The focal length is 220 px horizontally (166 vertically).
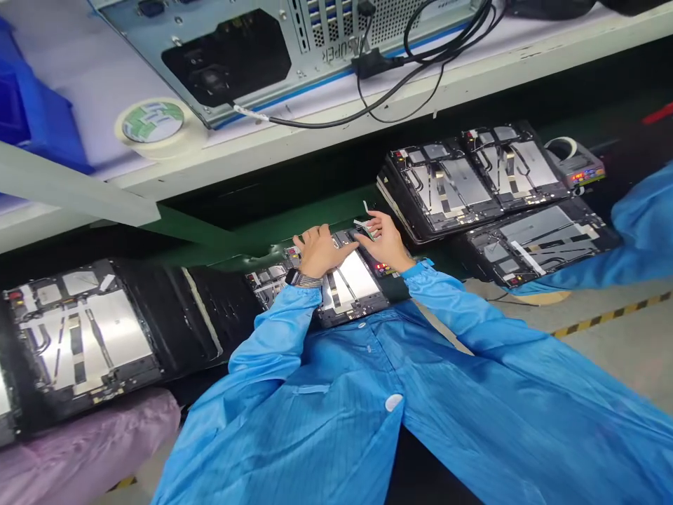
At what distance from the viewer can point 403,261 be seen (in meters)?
0.405

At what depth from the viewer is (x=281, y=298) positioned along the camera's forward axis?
0.365 metres

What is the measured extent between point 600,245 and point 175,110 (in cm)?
76.2

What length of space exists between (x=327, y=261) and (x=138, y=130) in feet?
1.144

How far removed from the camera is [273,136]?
0.298 meters

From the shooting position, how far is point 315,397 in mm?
236

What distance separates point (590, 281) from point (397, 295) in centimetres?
72.7

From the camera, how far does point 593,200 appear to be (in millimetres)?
682

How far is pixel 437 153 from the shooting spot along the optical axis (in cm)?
44.3

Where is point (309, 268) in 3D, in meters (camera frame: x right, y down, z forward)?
(-0.047, 0.037, 0.387)

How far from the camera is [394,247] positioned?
1.340 feet

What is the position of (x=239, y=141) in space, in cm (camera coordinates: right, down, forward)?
(-12.9, -19.8, 30.4)

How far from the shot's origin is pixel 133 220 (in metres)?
0.329

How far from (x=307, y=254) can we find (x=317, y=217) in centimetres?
42.2

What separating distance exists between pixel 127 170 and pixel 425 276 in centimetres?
48.8

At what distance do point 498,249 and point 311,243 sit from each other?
0.371m

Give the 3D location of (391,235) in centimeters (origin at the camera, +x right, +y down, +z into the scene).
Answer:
(10.4, -4.2, 40.9)

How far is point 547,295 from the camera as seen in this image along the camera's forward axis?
2.973ft
